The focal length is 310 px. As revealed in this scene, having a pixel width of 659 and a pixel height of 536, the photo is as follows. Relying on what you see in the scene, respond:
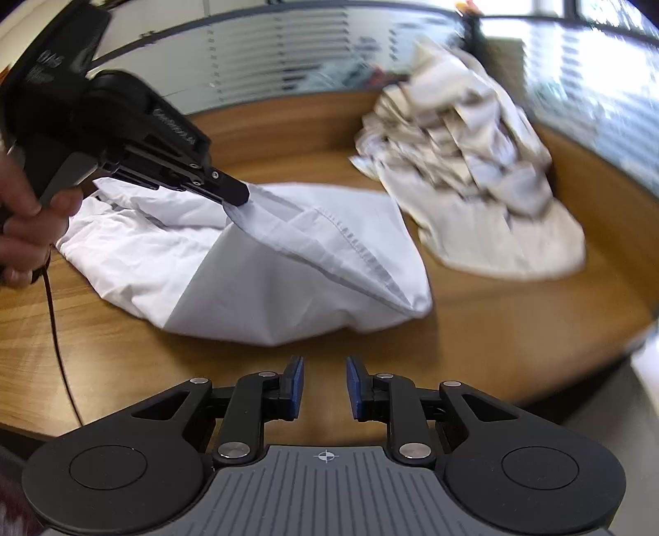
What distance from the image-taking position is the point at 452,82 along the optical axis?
0.408 m

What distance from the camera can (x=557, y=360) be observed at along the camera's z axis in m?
0.226

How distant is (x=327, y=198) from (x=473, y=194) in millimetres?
228

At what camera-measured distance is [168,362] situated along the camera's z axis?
256 millimetres

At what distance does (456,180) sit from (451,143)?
0.224 feet

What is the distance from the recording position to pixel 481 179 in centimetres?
41.1

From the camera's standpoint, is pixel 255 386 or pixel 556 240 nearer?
pixel 255 386

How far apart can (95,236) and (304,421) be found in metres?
0.438

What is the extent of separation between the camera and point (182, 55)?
0.453 metres

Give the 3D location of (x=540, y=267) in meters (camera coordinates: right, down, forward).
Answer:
(0.256, -0.022, 0.313)

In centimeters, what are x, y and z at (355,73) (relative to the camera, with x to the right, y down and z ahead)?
(5.3, -45.3, 54.9)

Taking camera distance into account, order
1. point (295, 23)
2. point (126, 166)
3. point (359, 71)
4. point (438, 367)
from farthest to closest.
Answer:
point (359, 71) > point (295, 23) > point (438, 367) > point (126, 166)

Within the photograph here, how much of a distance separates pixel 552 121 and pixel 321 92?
0.459m

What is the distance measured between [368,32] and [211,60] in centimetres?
33.0

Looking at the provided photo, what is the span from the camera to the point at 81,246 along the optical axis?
14.87 inches

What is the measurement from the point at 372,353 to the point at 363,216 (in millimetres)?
189

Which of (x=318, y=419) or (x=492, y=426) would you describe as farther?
(x=318, y=419)

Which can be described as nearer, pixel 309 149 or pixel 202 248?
pixel 202 248

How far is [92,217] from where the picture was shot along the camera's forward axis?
43.4 centimetres

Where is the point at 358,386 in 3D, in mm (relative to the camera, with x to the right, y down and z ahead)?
(9, 33, 97)

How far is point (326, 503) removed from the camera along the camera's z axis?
4.3 cm

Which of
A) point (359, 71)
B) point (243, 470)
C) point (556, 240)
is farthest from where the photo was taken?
point (359, 71)

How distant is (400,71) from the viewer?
0.551m
